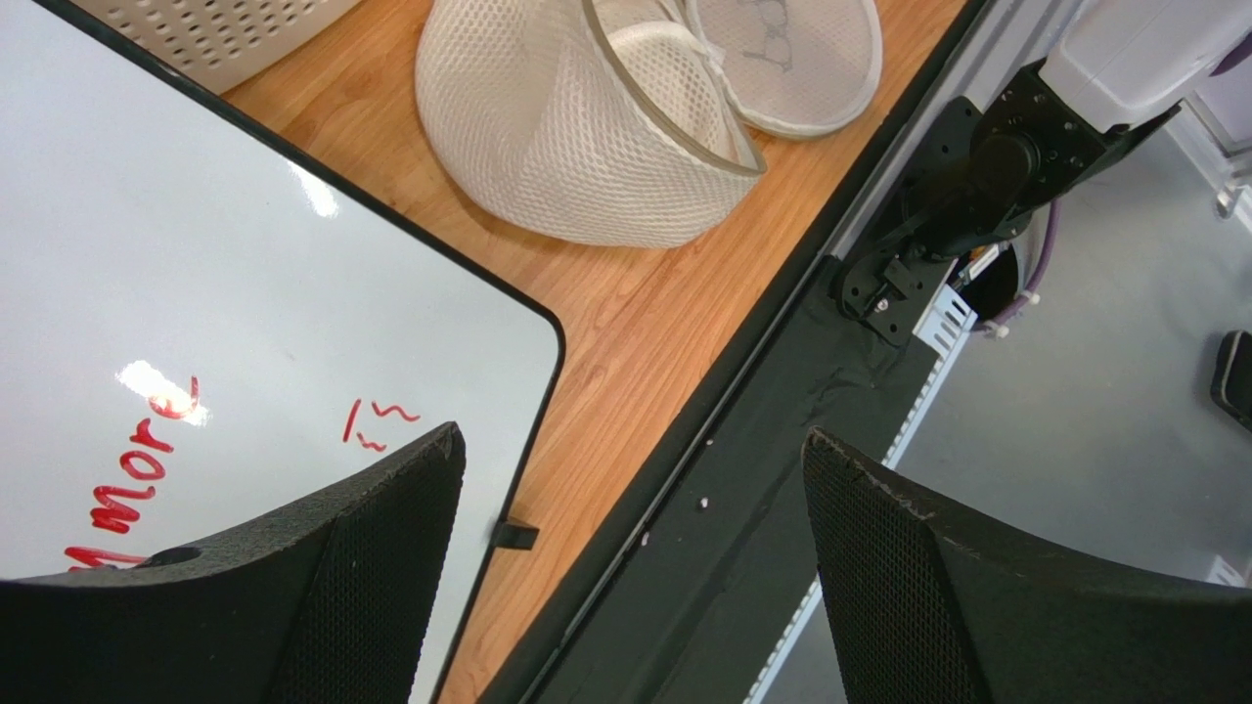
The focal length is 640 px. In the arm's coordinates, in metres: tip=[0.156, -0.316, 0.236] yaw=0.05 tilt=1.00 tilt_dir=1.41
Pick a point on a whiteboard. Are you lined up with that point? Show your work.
Whiteboard: at (249, 333)
Spot straight below the gripper: (515, 426)
Offset right in the image ≈ -0.106 m
Offset up in the image ≈ 0.033 m
Image right, in the arm's axes = (cos(yaw), sin(yaw)) = (cos(0.05), sin(0.05)) = (0.999, 0.050)
Image up, in the arm's axes = (-sin(yaw), cos(yaw)) = (-0.050, 0.999)
Move = offset right × image right + offset up × image up = -0.106 × (0.999, 0.050) + 0.033 × (-0.050, 0.999) = (-0.108, 0.028) m
New position = tip + move = (0.156, -0.316) + (-0.108, 0.028) = (0.048, -0.288) m
Length of the move = √((-0.108)² + 0.028²) = 0.112 m
Lined up (within 0.02 m)? 0.112 ≥ 0.02, so no
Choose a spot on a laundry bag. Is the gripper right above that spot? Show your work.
Laundry bag: at (584, 109)
Spot straight below the gripper: (515, 426)
Offset right in the image ≈ 0.017 m
Offset up in the image ≈ 0.145 m
Image right, in the arm's axes = (cos(yaw), sin(yaw)) = (cos(0.05), sin(0.05)) = (0.999, 0.050)
Image up, in the arm's axes = (-sin(yaw), cos(yaw)) = (-0.050, 0.999)
Move = offset right × image right + offset up × image up = 0.017 × (0.999, 0.050) + 0.145 × (-0.050, 0.999) = (0.010, 0.146) m
New position = tip + move = (0.156, -0.316) + (0.010, 0.146) = (0.166, -0.170) m
Length of the move = √(0.010² + 0.146²) = 0.146 m
Lined up (within 0.02 m)? 0.146 ≥ 0.02, so no
